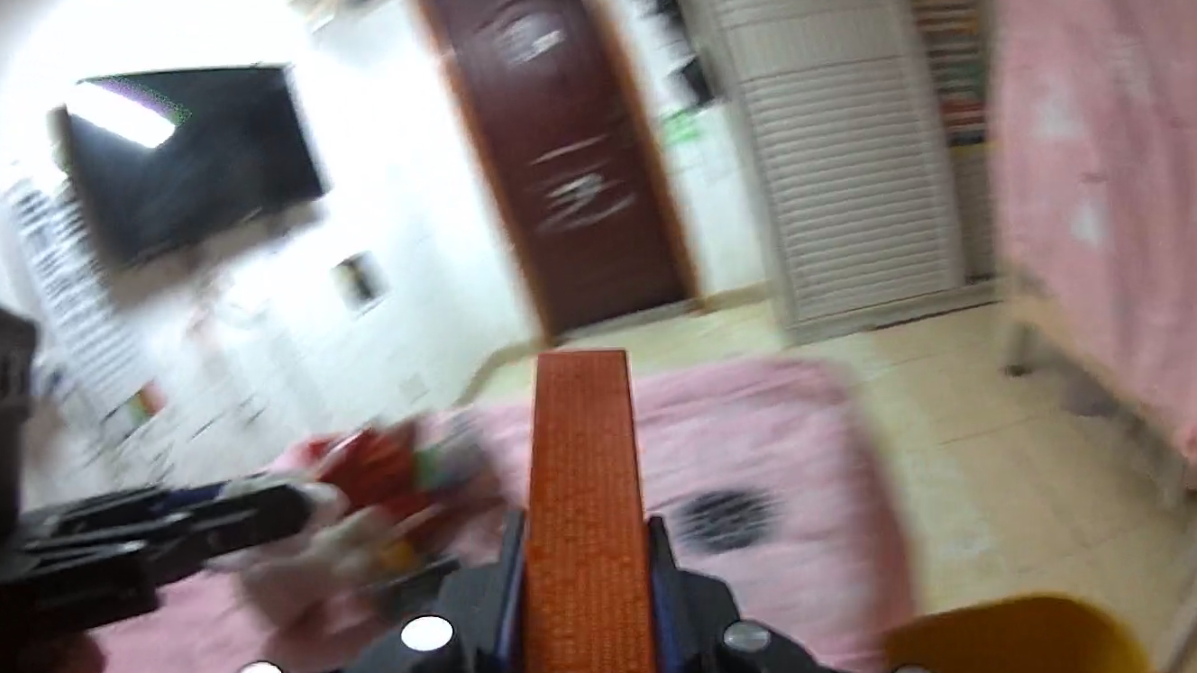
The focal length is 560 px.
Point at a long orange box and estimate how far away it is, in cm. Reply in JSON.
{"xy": [586, 550], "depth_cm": 10.6}
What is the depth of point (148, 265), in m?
1.066
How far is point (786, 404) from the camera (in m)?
0.340
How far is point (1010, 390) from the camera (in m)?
1.335
